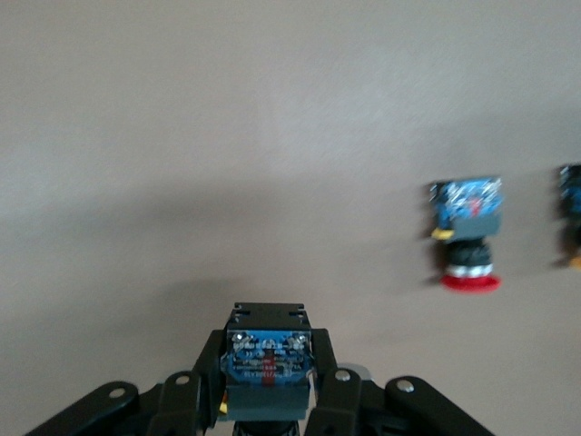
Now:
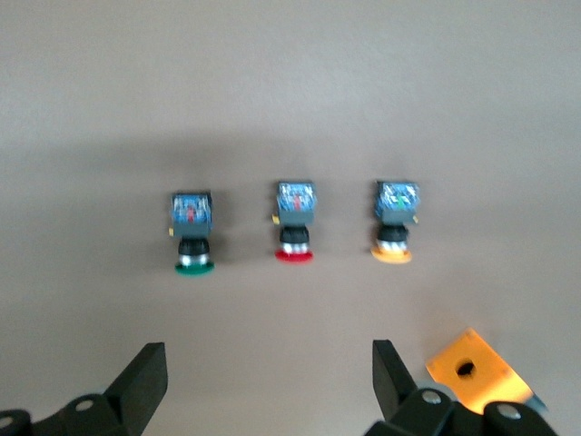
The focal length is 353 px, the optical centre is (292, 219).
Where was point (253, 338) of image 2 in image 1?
hidden
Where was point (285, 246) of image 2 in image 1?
[458, 270]
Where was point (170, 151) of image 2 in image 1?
[288, 161]
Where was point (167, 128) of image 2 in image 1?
[283, 131]
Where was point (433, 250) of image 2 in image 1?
out of view
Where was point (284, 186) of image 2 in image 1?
[454, 187]
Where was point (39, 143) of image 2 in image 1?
[121, 171]
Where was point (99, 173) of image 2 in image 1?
[198, 201]
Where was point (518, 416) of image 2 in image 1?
on the gripper
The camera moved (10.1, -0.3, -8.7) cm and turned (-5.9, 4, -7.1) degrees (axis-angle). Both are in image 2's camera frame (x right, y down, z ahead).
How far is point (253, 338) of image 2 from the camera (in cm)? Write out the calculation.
In image 1: hidden, so can't triangulate
Estimated depth ~ 38.8 cm
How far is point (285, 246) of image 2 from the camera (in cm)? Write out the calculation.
In image 1: (458, 270)
Lens distortion: small
Corrected for the turn = (458, 270) rotated by (5.9, -4, 7.1) degrees = (422, 250)
Shift in x = 422 - 285 = 137 px
Pixels from centre = 422 - 292 = 130 px
Depth = (focal length * move right - pixels from centre * move ahead) / shift = (353 * 10.1 - 130 * (-8.7)) / 137 = (3565.3 - (-1131)) / 137 = 4696.3 / 137 = 34.3 cm
